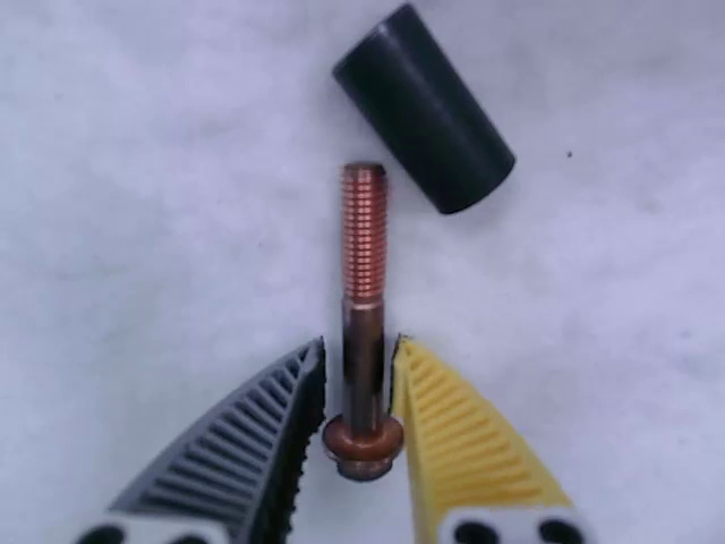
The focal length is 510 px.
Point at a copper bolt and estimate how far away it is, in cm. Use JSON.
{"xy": [364, 439], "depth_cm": 12.2}
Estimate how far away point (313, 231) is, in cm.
12.2
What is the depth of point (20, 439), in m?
0.151
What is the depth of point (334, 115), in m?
0.112
